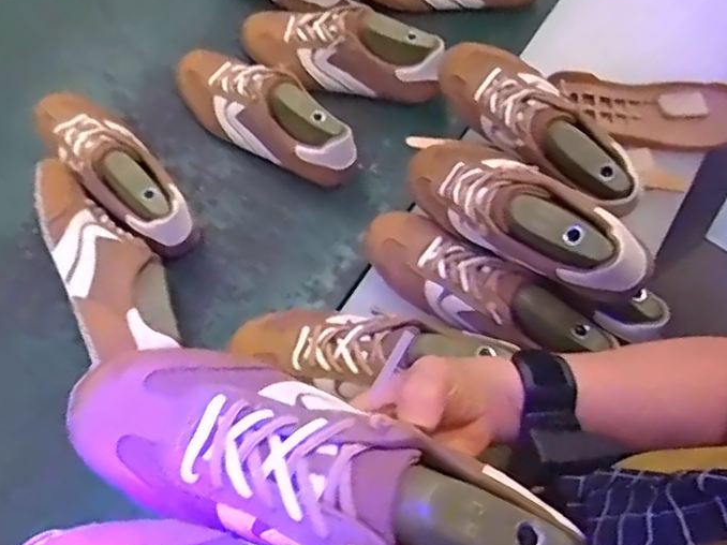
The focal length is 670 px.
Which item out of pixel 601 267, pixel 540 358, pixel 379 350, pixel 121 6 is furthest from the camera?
pixel 121 6

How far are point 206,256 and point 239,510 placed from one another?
19.29 inches

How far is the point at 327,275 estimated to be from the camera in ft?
2.454

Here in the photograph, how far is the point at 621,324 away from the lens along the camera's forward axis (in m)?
0.618

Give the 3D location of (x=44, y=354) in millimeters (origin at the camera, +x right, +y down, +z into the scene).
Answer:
(-337, 87, 706)

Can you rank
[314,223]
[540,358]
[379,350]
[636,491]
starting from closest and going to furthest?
[636,491], [540,358], [379,350], [314,223]

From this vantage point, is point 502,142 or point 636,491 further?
point 502,142

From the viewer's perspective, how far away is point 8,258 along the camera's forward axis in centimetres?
75.6

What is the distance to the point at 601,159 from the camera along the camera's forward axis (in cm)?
65.0

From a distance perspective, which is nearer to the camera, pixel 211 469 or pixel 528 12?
pixel 211 469

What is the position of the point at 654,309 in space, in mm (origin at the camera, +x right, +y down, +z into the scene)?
(261, 33, 603)

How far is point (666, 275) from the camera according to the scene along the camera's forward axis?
939mm

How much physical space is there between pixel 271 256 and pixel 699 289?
598 millimetres

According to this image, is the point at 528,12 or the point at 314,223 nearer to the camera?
the point at 314,223

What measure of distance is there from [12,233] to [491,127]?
21.90 inches

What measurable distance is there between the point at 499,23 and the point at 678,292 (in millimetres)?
459

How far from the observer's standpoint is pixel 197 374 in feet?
1.129

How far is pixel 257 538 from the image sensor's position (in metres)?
0.320

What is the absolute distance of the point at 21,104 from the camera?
2.785 ft

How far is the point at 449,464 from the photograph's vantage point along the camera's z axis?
34.7 centimetres

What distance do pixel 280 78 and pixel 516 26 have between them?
38.8 cm

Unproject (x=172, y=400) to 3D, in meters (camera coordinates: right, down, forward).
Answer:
(-0.095, 0.063, 0.331)

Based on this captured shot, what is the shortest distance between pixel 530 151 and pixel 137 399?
0.483 m
